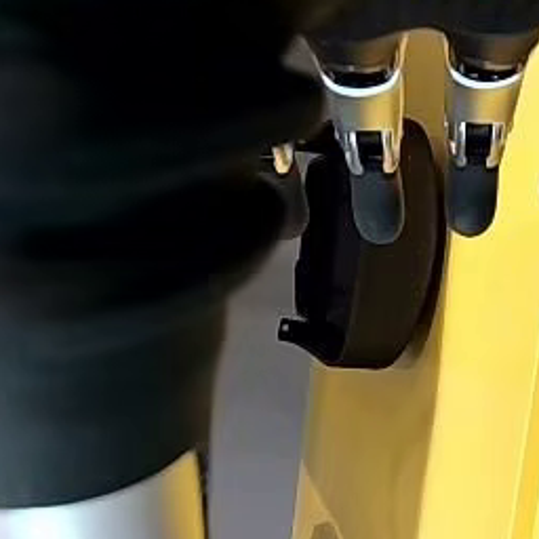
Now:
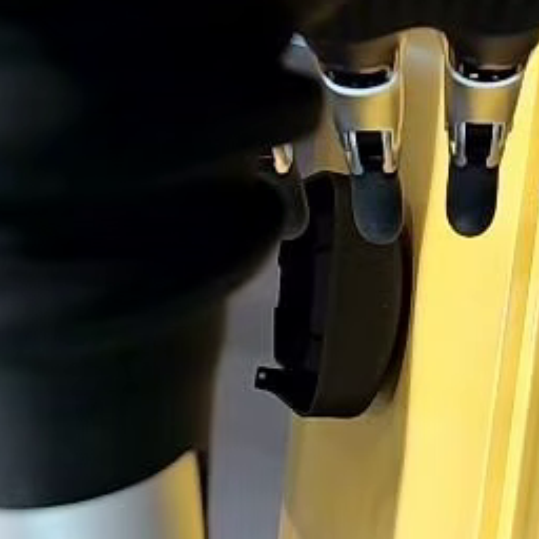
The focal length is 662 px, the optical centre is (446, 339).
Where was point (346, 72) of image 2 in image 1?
on the gripper
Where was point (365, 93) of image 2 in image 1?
on the gripper
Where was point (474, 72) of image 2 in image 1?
on the gripper
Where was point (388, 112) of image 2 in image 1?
on the gripper
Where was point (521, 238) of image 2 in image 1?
out of view
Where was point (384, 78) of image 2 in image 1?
on the gripper
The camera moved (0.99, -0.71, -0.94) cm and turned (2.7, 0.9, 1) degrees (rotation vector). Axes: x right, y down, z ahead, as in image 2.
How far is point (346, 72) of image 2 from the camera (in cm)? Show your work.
Match in image 1: it moves with the camera, so can't triangulate
Depth by eye: about 12.3 cm
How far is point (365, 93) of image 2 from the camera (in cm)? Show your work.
Match in image 1: it moves with the camera, so can't triangulate
Depth by eye: about 12.8 cm
